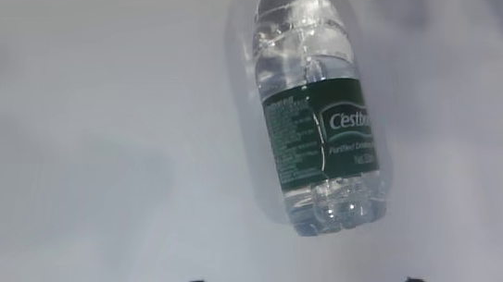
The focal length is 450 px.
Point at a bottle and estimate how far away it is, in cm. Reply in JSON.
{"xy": [318, 122], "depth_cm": 24.3}
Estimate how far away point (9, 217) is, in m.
0.289
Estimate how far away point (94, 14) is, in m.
0.292
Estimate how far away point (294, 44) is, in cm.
24.8
